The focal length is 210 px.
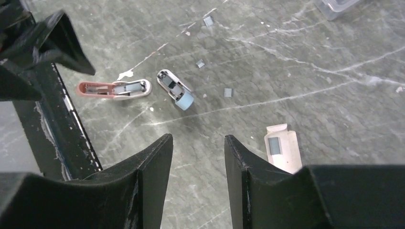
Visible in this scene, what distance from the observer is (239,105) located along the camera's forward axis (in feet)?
1.052

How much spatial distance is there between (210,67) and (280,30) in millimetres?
120

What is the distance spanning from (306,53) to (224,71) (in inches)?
4.90

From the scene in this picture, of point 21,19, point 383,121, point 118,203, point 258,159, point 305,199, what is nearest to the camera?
point 305,199

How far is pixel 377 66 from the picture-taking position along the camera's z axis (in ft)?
0.925

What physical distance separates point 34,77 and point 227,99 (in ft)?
1.311

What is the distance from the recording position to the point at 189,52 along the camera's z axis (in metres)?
0.348

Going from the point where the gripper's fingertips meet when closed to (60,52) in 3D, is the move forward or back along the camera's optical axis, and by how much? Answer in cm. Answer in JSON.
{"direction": "forward", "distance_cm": 5.7}

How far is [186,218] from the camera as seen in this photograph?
32.4cm

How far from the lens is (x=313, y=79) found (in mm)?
299

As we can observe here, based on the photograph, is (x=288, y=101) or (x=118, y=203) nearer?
(x=118, y=203)

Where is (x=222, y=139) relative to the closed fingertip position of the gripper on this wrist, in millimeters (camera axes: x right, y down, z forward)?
(31, 21, 173)

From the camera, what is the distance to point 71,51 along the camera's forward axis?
23.6 cm

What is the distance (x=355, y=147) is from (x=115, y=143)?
14.77 inches

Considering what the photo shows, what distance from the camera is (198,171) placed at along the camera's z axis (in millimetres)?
326

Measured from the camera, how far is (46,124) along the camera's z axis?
39.7 centimetres

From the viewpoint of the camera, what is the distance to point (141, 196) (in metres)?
0.079

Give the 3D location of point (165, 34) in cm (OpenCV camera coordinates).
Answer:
(-7.1, -13.8, 36.1)

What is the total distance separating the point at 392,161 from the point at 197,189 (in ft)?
0.886

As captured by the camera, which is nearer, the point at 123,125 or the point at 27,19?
the point at 27,19

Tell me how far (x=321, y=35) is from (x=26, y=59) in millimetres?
352

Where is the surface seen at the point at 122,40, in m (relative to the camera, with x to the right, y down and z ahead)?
(-0.155, -0.135, 0.381)

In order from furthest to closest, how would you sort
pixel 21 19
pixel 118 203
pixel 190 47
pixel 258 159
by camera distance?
pixel 190 47 → pixel 21 19 → pixel 258 159 → pixel 118 203

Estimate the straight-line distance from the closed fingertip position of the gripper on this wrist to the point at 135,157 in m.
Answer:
0.055

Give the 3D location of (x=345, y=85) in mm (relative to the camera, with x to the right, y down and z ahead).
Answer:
(197, -40, 289)

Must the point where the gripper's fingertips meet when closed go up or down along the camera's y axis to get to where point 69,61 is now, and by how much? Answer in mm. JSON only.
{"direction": "up", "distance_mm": 76}

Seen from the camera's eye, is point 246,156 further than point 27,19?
No
